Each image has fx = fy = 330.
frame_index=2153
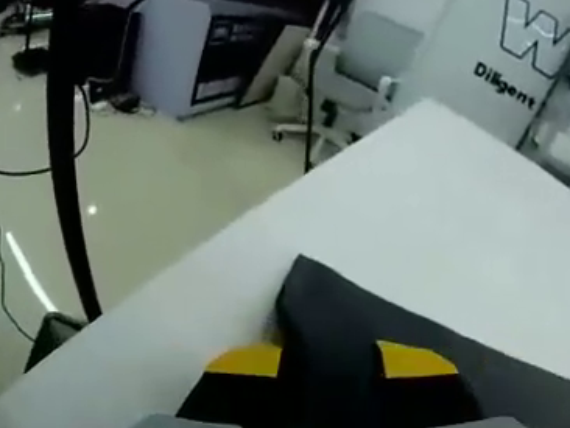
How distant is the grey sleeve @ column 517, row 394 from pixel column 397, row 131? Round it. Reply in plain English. It's about 39 centimetres.
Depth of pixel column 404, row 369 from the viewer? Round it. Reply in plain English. Close to 8 centimetres.
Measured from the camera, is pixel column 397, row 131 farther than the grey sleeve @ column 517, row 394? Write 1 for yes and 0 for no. 1
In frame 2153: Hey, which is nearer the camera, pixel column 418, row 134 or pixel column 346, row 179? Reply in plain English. Pixel column 346, row 179 is closer.
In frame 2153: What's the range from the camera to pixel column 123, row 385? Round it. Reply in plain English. Around 11 centimetres.
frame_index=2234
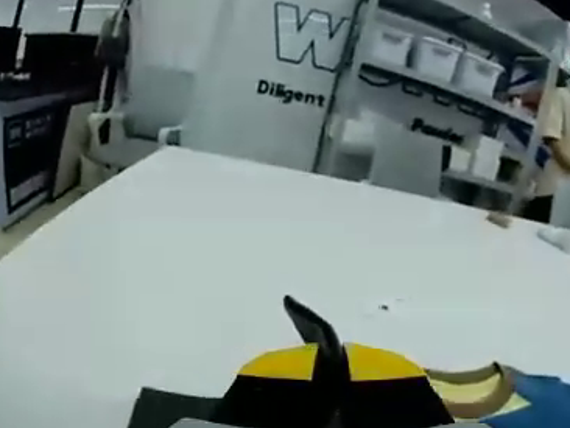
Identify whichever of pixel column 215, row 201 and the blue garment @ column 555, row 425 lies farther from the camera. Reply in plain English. Probably pixel column 215, row 201.
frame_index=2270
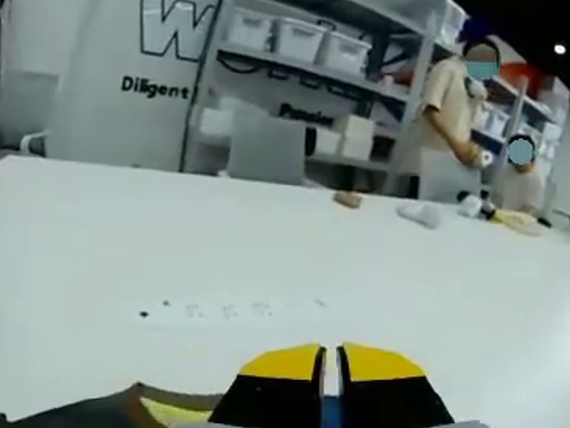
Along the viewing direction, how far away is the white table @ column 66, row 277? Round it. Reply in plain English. The white table @ column 66, row 277 sits about 34 centimetres away.
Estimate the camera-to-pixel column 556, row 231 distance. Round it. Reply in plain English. 127 centimetres.
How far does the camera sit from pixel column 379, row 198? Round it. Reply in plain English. 109 centimetres, roughly.
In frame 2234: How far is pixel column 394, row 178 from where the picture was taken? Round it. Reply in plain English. Around 179 centimetres.
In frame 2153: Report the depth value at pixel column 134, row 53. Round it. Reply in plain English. It's roughly 173 centimetres from the lens.
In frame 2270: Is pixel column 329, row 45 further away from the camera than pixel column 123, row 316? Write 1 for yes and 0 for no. 1
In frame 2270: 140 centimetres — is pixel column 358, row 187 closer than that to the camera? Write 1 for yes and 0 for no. 0
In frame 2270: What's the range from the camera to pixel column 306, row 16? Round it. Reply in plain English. About 231 centimetres.
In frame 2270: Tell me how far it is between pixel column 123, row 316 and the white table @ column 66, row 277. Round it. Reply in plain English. Around 11 centimetres, point to point.
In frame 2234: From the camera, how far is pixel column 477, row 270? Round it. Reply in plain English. It's about 53 centimetres away.
